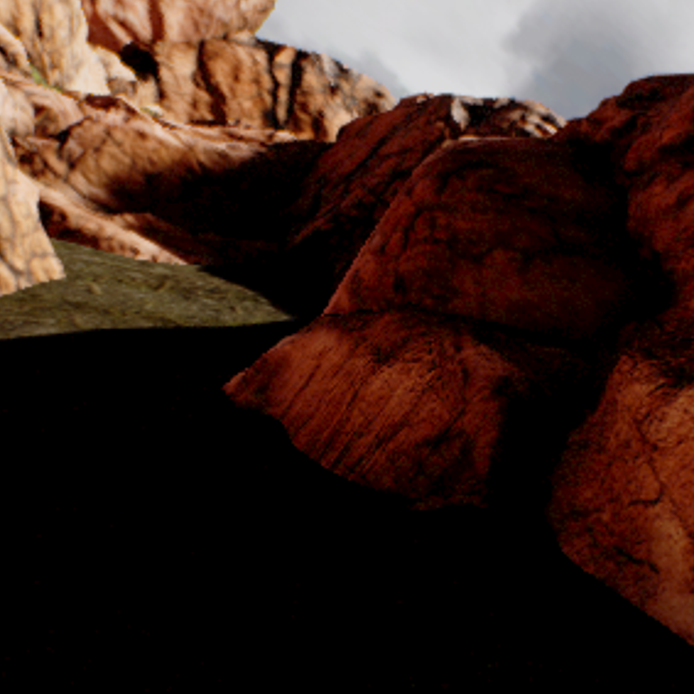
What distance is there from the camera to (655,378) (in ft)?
25.1

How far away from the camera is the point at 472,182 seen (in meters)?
12.7

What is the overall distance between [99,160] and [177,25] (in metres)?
32.4

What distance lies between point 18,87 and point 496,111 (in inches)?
816

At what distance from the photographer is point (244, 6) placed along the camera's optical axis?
209 ft

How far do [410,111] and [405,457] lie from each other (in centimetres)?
2854

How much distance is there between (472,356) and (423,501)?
206 centimetres

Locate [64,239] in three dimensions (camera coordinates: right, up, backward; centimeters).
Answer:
(-952, 357, -2778)

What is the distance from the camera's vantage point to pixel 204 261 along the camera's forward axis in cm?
2918

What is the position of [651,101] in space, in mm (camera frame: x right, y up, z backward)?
(4880, 3861, -12512)

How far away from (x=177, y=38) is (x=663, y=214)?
2237 inches

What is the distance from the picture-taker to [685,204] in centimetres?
1023

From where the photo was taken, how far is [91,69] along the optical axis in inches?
1976

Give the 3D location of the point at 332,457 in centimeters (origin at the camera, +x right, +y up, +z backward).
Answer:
(-19, -172, -1192)

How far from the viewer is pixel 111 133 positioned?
33.0 metres

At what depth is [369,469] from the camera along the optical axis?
37.5ft

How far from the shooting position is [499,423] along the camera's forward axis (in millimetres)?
10069

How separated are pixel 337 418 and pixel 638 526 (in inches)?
217
